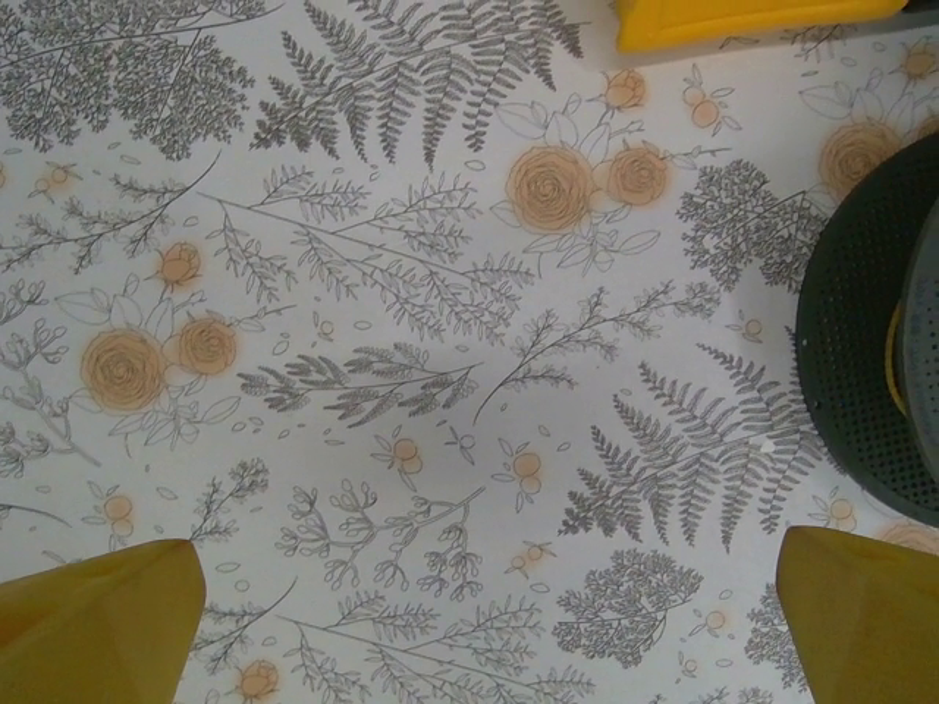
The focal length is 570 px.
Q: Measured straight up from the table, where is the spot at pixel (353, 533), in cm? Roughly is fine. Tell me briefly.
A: Its height is 0 centimeters.
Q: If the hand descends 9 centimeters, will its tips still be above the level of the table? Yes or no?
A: yes
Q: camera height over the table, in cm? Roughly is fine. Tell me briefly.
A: The camera is at 27 centimeters.
